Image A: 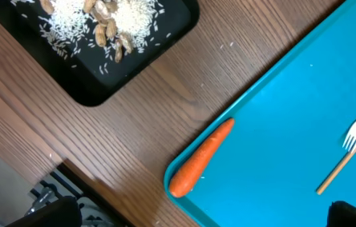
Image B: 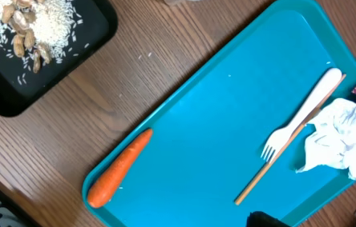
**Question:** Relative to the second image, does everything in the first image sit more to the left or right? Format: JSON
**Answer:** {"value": "right"}

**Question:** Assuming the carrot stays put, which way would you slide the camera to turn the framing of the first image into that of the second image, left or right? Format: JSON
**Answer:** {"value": "right"}

